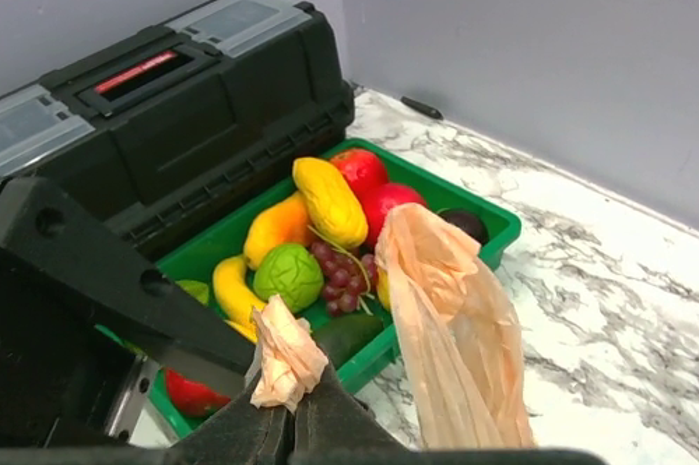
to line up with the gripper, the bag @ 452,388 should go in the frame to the left.
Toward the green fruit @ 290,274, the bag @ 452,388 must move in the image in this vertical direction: up.
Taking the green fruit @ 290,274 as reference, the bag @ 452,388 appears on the right side in the photo.
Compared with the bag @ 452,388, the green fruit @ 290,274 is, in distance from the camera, farther.
